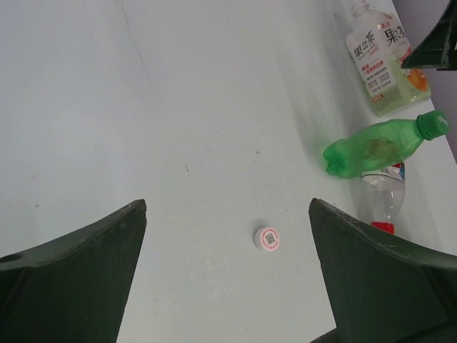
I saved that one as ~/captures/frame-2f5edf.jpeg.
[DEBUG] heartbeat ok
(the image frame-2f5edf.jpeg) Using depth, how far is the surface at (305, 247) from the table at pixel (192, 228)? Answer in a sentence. In the real scene, the surface at (305, 247) and the table at pixel (192, 228) are separated by 6.3 inches, point to point.
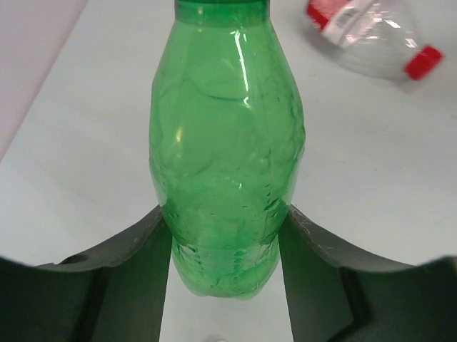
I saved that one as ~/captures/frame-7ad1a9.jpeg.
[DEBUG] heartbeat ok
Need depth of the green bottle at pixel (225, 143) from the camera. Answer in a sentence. In camera coordinates, the green bottle at pixel (225, 143) has a depth of 3.2 inches.
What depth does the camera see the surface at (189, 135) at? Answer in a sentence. The scene depth at the surface at (189, 135) is 3.2 inches.
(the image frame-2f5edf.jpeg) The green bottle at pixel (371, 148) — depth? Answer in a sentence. The scene depth at the green bottle at pixel (371, 148) is 14.0 inches.
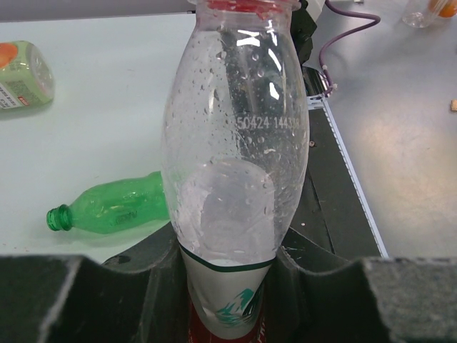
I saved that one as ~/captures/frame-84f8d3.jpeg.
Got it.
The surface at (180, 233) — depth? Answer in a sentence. The surface at (180, 233) sits 3.3 inches from the camera.
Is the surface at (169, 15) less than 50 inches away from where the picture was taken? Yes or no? Yes.
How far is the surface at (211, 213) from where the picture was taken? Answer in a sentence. From the viewpoint of this photo, the surface at (211, 213) is 3.0 inches away.
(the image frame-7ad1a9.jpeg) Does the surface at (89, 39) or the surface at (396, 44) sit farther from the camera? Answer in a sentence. When the surface at (89, 39) and the surface at (396, 44) are compared by camera distance, the farther is the surface at (89, 39).
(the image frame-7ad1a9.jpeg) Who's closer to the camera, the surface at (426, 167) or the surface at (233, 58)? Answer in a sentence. For the surface at (426, 167) versus the surface at (233, 58), closer to the camera is the surface at (233, 58).
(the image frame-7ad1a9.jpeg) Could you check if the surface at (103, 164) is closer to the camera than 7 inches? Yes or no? No.
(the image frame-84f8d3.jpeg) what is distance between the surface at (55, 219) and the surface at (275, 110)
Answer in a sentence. The distance from the surface at (55, 219) to the surface at (275, 110) is 13.2 inches.
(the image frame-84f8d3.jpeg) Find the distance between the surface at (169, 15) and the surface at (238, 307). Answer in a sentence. The straight-line distance between the surface at (169, 15) and the surface at (238, 307) is 25.0 inches.
